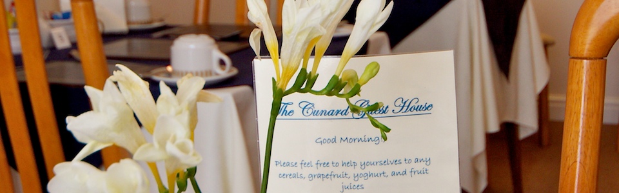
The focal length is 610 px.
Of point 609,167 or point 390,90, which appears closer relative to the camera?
point 390,90

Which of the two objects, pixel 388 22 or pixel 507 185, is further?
pixel 507 185

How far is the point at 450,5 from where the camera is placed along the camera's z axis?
1683 mm

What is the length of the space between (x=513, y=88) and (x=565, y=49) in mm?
1384

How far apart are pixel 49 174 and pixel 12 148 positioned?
75 mm

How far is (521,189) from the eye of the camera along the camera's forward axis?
7.02 ft

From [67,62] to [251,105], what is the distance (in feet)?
1.63

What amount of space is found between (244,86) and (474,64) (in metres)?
0.89

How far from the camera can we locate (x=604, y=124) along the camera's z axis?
313cm

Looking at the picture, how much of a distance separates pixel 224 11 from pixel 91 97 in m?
2.96

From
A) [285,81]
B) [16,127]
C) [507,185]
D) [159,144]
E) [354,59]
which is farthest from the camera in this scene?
[507,185]

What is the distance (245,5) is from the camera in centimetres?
204

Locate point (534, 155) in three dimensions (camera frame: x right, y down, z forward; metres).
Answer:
(1.00, 0.26, 2.71)

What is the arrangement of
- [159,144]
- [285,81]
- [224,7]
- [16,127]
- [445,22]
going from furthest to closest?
[224,7] > [445,22] > [16,127] > [285,81] > [159,144]

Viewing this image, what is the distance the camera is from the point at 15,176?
112 centimetres

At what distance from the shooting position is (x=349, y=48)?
404 mm

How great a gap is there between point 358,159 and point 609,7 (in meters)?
0.24

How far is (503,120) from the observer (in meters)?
1.93

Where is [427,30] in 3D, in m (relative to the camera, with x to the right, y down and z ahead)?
(0.34, -0.19, 1.76)

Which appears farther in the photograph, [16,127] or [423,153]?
[16,127]

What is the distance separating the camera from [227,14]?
3.25 meters

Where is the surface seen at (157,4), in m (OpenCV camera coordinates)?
(-0.75, -0.45, 3.00)

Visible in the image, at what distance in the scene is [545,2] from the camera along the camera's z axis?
302 centimetres
